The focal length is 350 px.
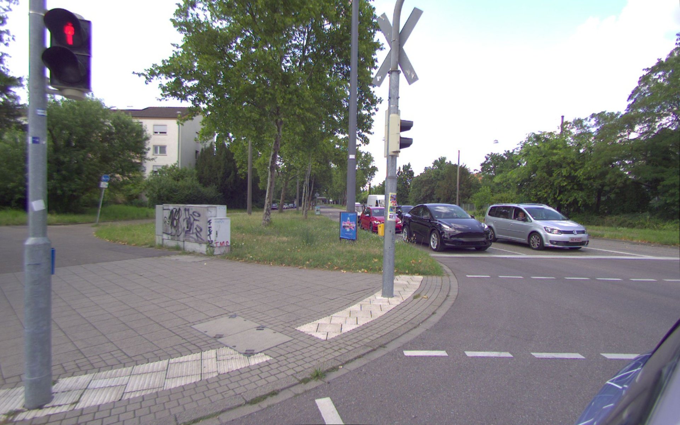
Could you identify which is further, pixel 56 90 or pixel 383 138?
pixel 383 138

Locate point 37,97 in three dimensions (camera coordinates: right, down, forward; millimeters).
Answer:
(-2237, -799, 2634)

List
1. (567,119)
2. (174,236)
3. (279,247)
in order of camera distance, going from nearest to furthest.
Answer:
1. (279,247)
2. (174,236)
3. (567,119)

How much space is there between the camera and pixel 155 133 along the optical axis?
49166 millimetres

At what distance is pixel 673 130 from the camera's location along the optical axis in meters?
25.5

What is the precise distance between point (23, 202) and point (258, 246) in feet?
92.7

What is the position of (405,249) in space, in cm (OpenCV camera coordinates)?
(206, 115, 1032)

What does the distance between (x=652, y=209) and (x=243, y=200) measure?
175 ft

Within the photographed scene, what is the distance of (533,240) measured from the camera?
41.5 feet

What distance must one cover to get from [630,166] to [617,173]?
168 centimetres

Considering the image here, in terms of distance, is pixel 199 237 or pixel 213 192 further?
pixel 213 192

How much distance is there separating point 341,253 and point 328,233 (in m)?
6.04

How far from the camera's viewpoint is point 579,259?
10.1 m

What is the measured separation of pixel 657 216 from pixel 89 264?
1383 inches

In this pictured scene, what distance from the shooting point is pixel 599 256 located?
418 inches

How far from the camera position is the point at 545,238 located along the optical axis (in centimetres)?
1223

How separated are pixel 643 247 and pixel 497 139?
25.4 metres

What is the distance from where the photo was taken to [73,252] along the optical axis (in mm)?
10220

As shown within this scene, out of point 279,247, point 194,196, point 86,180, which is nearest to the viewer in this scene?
point 279,247

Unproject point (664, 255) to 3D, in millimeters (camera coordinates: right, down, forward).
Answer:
(10123, 1399, 10826)

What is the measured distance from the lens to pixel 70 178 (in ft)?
78.7

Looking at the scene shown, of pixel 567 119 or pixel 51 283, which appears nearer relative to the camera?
pixel 51 283

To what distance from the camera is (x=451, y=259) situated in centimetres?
994
